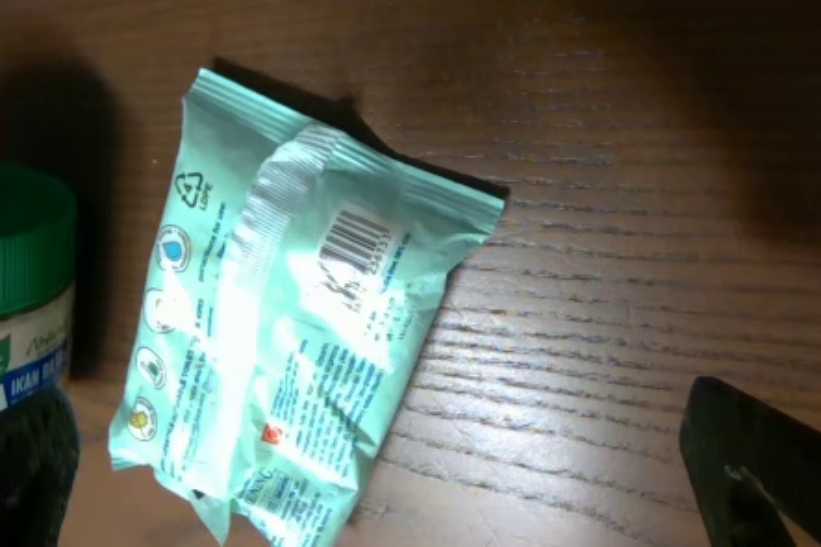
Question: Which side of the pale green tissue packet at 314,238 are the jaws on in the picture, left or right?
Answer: right

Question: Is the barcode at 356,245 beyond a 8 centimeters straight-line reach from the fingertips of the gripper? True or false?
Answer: false

